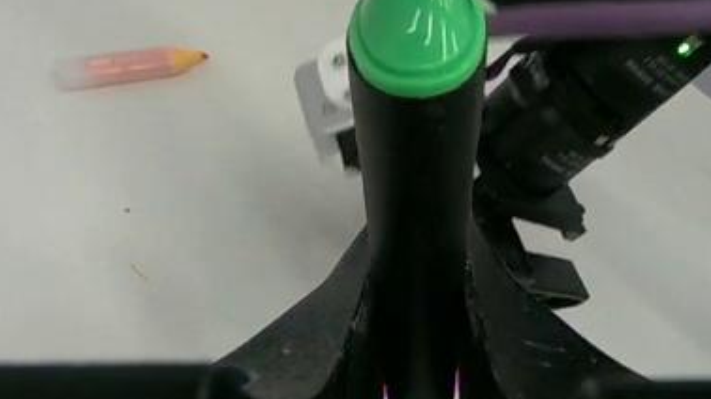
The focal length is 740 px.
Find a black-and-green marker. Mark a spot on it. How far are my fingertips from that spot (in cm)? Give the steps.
Where the fingertips would meet: at (418, 236), depth ≈ 14.9 cm
Black-and-green marker: at (418, 27), depth ≈ 8.0 cm
Ahead = object depth − fingertip depth = 8.0 − 14.9 = -6.9 cm
Right of the fingertips ≈ 0.1 cm
Down from the fingertips ≈ -3.1 cm
Total distance = √(ahead² + right² + down²) = √((-6.9)² + 0.1² + (-3.1)²) = 7.6 cm
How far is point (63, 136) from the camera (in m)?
0.459
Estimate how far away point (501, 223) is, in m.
0.344
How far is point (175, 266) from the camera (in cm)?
42.2
